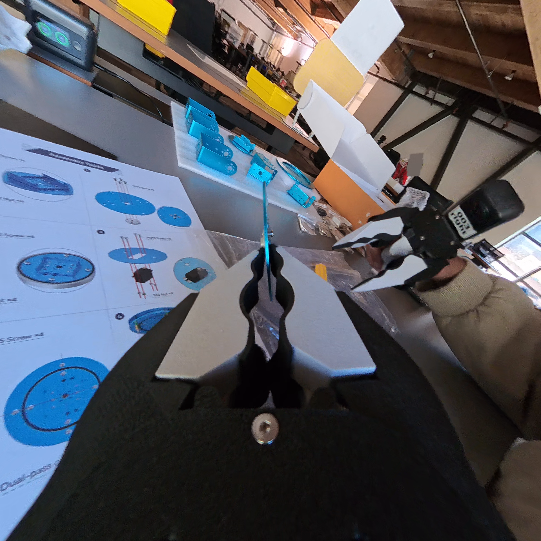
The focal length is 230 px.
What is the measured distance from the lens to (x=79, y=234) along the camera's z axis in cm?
17.4

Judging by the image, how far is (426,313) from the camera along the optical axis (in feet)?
1.597

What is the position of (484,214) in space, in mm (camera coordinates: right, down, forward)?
(228, -60, 242)

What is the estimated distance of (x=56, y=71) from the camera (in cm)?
31.6

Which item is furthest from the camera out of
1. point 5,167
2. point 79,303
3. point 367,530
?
point 5,167

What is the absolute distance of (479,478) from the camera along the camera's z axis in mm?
239

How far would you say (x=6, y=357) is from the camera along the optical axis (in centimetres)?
11.0

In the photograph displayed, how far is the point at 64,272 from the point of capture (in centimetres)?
14.9

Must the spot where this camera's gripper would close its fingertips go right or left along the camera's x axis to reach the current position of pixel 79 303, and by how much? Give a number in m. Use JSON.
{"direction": "left", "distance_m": 0.120}

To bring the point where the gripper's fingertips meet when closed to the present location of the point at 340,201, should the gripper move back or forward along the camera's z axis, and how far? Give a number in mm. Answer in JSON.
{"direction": "forward", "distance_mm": 464}

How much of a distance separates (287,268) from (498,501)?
13.44 inches

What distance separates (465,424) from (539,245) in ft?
21.707

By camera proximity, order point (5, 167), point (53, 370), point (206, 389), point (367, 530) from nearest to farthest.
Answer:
point (367, 530) < point (206, 389) < point (53, 370) < point (5, 167)

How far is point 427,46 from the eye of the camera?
4945 millimetres

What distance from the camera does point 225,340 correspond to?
74 mm

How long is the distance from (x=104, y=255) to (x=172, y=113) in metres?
0.408

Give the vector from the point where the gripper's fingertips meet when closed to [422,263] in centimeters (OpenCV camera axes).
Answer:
(19.5, 0.5, 13.8)

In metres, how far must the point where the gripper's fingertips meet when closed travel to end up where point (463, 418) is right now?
0.361

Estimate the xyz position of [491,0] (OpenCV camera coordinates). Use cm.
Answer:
(307.2, -375.0, 315.8)

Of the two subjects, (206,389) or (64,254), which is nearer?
(206,389)

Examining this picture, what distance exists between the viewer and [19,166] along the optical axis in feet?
0.596

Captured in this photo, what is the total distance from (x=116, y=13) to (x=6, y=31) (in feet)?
2.702

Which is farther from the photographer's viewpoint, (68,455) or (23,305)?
(23,305)

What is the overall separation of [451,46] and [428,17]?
97.8 cm

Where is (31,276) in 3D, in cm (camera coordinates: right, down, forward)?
(-14.5, 0.4, 13.8)

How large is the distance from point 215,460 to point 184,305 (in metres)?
0.055

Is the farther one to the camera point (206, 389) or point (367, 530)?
point (206, 389)
